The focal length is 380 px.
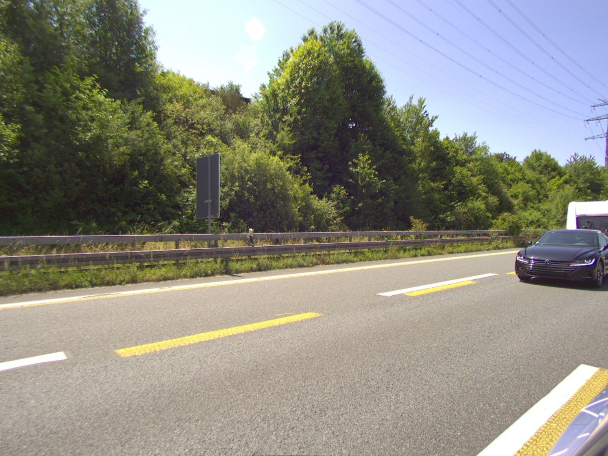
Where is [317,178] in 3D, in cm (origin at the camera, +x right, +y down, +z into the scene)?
(96, -347, 2774)

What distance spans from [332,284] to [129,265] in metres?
5.31

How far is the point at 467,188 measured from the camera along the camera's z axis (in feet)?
105

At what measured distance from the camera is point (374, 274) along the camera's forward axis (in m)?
11.6

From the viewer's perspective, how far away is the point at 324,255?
1486 centimetres

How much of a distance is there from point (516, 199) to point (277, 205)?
2989 cm

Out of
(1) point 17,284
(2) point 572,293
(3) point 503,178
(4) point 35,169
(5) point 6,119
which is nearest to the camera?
(1) point 17,284

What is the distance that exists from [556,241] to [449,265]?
11.0 feet

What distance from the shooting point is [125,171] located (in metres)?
14.4

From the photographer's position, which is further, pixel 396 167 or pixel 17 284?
pixel 396 167

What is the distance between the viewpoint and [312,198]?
23032 millimetres

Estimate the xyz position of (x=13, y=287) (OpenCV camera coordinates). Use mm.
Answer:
(-6277, 1244, 7930)

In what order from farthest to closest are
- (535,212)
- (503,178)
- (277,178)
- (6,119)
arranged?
(503,178) → (535,212) → (277,178) → (6,119)

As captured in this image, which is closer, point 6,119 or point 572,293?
point 572,293

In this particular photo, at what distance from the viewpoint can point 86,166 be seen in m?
13.5

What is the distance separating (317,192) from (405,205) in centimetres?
851

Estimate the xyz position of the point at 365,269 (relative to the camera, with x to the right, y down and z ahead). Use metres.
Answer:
(2.07, 1.35, 12.84)

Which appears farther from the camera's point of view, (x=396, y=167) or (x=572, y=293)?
(x=396, y=167)

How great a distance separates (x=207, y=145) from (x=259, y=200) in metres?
3.88

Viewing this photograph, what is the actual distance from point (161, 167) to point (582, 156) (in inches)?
3460

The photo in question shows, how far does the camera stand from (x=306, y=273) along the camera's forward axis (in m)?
11.8

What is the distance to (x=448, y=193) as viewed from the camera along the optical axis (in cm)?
3162

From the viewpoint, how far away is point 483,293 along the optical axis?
27.7 ft
